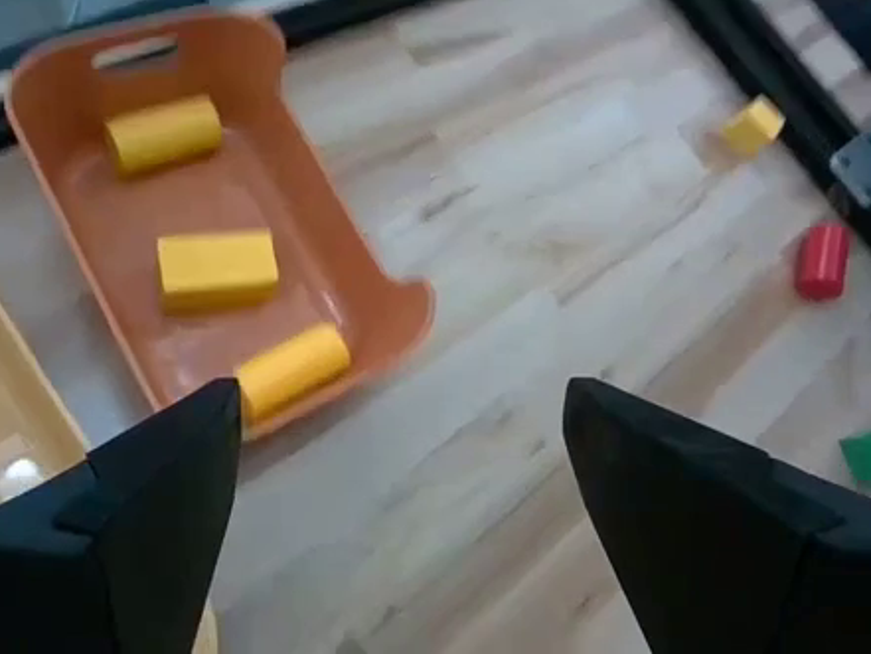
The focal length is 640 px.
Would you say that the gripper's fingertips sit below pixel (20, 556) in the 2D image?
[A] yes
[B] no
B
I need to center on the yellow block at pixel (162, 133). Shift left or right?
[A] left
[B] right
A
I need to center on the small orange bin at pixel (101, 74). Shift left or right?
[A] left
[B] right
A
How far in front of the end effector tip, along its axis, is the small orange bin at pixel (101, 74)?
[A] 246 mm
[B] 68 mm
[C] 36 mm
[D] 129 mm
A
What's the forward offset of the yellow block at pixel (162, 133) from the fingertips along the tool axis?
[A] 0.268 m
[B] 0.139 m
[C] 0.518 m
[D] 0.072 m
A
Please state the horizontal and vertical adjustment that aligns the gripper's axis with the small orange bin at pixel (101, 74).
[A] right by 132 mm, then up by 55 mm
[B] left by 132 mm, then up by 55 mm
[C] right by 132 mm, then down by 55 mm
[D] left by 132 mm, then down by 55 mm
B
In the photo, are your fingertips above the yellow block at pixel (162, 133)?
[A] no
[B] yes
A
